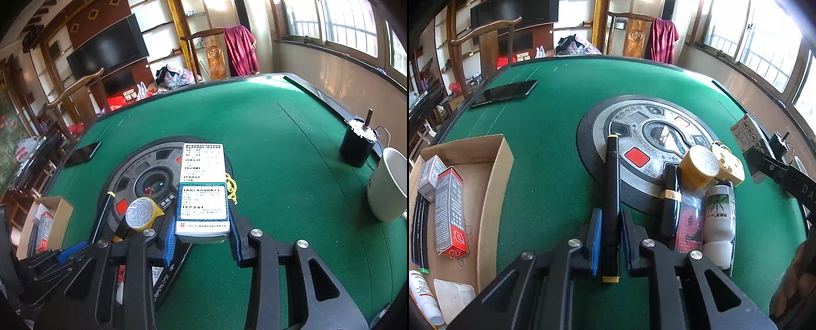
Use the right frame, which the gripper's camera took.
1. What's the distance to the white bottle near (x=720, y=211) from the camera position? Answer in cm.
The camera is 11.0 cm from the white bottle near (x=720, y=211).
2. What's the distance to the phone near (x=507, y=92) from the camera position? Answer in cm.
The camera is 23.5 cm from the phone near (x=507, y=92).
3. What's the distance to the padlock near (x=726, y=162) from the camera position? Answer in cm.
The camera is 16.1 cm from the padlock near (x=726, y=162).
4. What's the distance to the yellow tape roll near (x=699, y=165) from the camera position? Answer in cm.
The camera is 13.1 cm from the yellow tape roll near (x=699, y=165).
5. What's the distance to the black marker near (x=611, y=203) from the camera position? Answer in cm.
The camera is 11.9 cm from the black marker near (x=611, y=203).
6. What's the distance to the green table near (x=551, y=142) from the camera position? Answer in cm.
The camera is 17.6 cm from the green table near (x=551, y=142).
